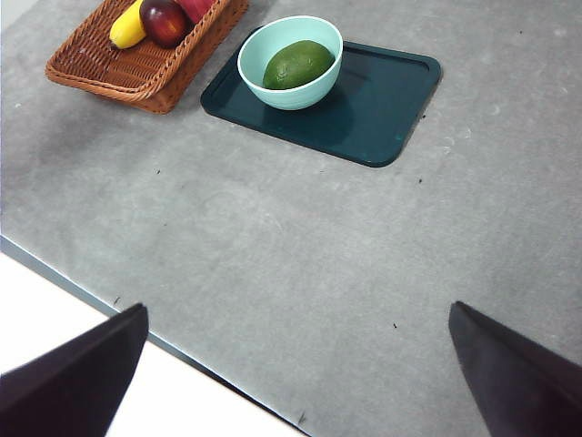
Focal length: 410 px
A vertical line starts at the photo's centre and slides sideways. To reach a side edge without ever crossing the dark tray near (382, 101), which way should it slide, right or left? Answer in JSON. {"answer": "left"}
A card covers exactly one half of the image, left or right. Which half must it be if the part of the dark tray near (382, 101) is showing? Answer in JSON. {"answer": "left"}
